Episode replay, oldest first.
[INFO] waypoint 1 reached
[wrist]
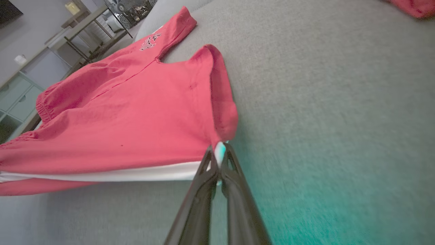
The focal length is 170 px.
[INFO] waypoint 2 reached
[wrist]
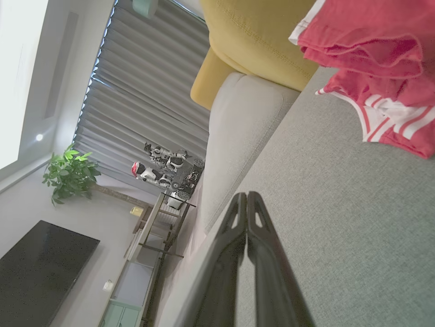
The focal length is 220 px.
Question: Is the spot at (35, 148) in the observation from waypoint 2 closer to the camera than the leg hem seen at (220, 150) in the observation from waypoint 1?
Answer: Nope.

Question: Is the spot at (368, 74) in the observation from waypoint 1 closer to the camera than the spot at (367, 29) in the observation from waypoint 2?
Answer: Yep.

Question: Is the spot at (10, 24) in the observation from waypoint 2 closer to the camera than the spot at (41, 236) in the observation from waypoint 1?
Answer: Nope.

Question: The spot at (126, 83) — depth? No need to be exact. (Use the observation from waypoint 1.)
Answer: 0.23 meters.

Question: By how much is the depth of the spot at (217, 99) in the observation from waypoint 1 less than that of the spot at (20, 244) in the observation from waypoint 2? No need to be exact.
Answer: 2.39 meters.

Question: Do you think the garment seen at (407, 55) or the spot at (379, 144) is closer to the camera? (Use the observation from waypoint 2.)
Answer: The garment seen at (407, 55).

